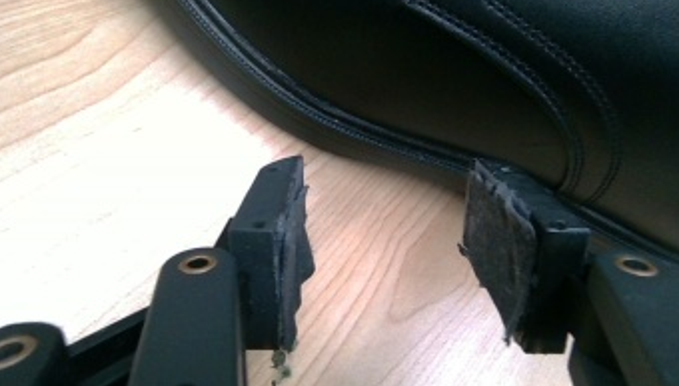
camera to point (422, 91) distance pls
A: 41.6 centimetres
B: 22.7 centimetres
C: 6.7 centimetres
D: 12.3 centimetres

D: 12.3 centimetres

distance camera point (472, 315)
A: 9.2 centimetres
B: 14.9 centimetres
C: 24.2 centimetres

B: 14.9 centimetres

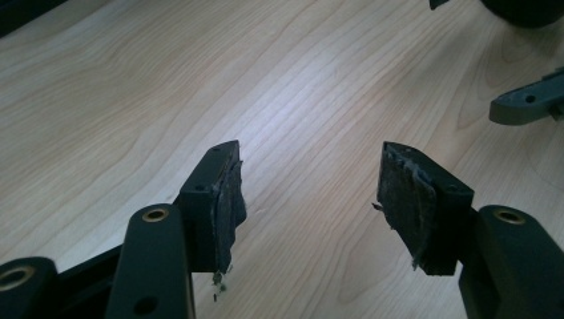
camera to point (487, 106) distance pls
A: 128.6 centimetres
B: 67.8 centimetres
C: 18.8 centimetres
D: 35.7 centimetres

C: 18.8 centimetres

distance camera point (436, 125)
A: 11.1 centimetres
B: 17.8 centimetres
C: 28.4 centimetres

B: 17.8 centimetres

